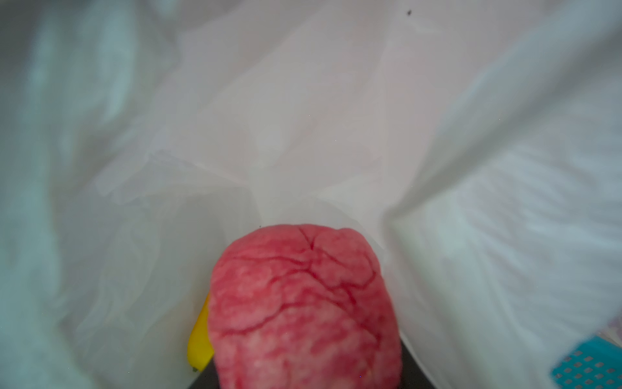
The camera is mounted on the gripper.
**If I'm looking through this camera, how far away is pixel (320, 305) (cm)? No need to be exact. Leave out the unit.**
6

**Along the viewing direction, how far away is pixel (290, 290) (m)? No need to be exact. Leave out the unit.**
0.06

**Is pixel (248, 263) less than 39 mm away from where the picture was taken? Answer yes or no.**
No.

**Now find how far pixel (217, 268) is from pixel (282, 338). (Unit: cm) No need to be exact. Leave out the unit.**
3

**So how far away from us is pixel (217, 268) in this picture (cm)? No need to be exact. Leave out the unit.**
7

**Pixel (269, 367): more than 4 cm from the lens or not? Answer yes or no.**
Yes.

